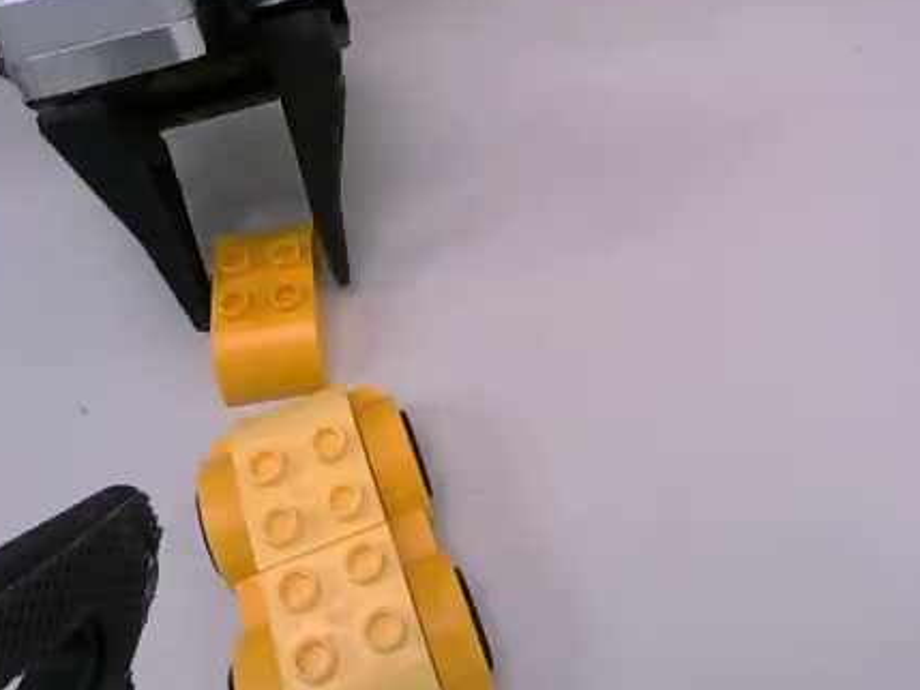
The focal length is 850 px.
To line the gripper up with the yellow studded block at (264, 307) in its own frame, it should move 9.1 centimeters left and 6.4 centimeters down.
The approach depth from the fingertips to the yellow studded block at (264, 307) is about 15.1 centimeters.
